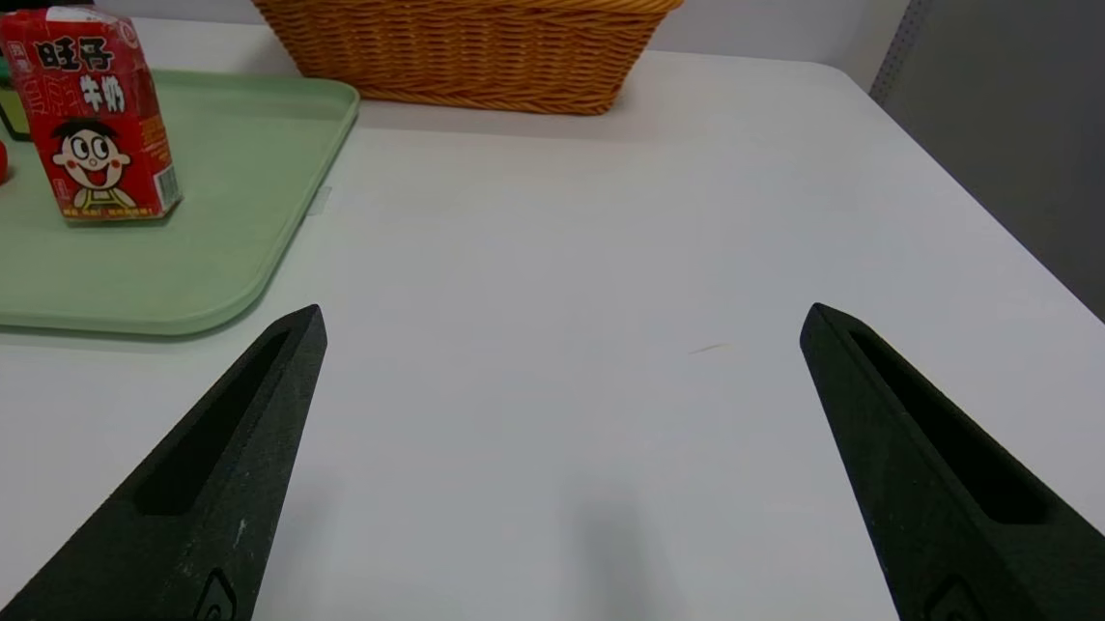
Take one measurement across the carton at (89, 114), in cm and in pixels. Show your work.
Actual size ~ 5.8 cm
Edge pixels: (31, 135), (156, 91)
Size in pixels = sqrt((156 - 31)**2 + (135 - 91)**2) = 133 px
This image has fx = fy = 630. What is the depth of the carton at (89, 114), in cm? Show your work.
Depth = focal length * actual size / size in pixels = 630 * 5.8 / 133 = 27.5 cm
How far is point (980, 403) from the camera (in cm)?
25.7
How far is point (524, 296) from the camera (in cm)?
29.3
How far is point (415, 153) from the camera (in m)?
0.39
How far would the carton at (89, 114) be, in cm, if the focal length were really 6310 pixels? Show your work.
Depth = focal length * actual size / size in pixels = 6310 * 5.8 / 133 = 275.2 cm
